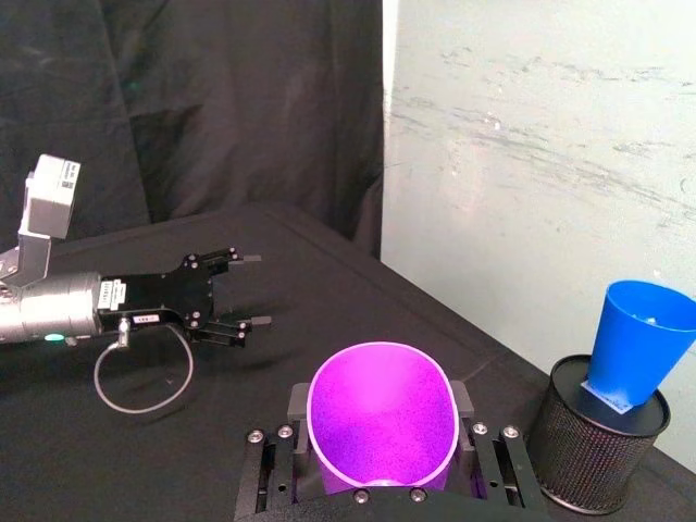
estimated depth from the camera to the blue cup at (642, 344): 11 inches.
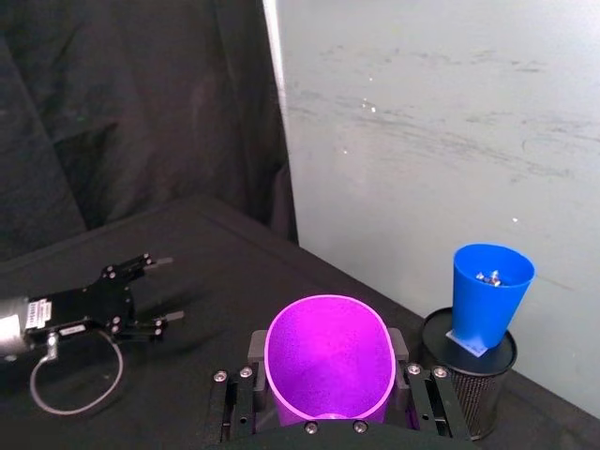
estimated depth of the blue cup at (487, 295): 12 inches.
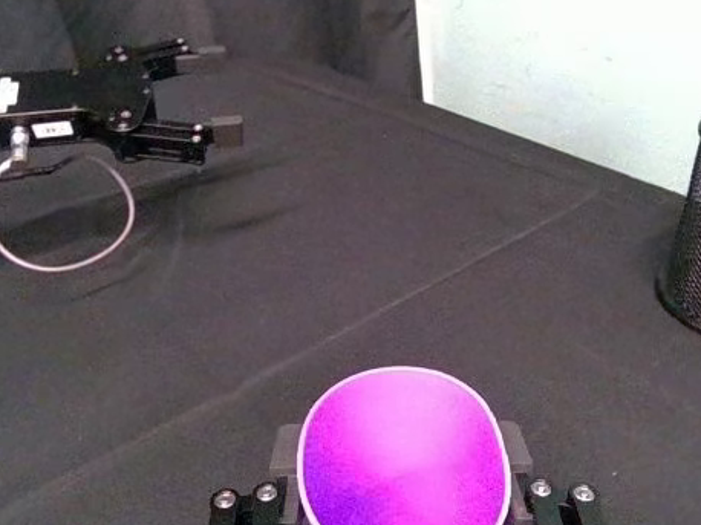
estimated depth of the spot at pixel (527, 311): 13 inches.
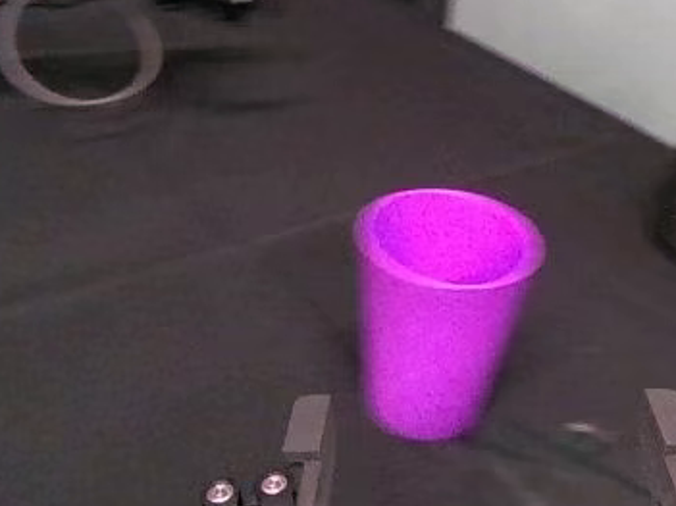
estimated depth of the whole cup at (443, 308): 10 inches.
